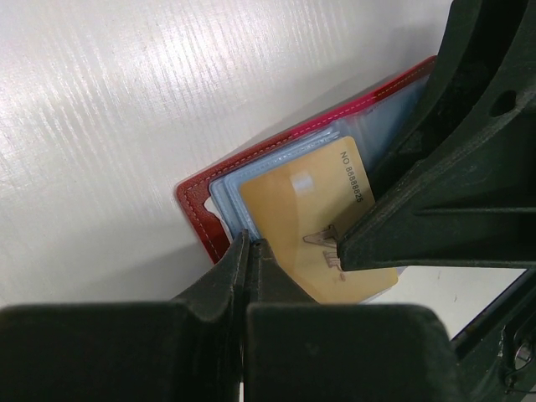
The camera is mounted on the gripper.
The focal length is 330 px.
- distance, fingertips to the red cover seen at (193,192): 3.7 cm
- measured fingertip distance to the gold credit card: 2.9 cm
